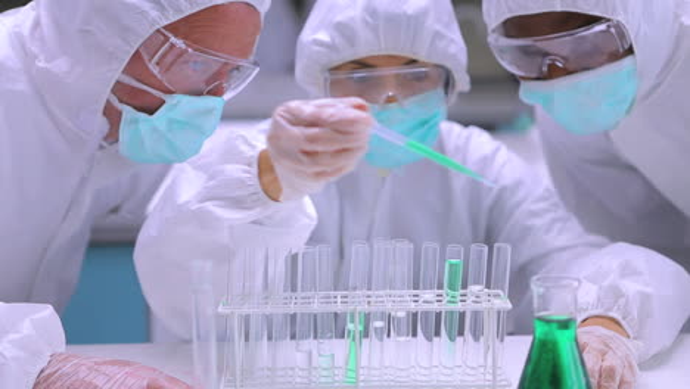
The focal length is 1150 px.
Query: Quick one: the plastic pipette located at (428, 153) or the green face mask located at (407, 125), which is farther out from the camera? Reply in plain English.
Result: Between the green face mask located at (407, 125) and the plastic pipette located at (428, 153), the one lying at greater depth is the green face mask.
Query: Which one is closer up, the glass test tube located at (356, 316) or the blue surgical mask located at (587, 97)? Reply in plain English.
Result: Depth-wise, of the glass test tube located at (356, 316) and the blue surgical mask located at (587, 97), the nearer is the glass test tube.
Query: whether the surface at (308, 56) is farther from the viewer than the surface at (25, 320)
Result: yes
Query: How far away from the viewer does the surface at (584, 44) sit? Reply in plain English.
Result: In this image, the depth of the surface at (584, 44) is roughly 1.44 m.
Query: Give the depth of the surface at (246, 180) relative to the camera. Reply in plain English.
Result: Relative to the camera, the surface at (246, 180) sits at a depth of 1.37 m.
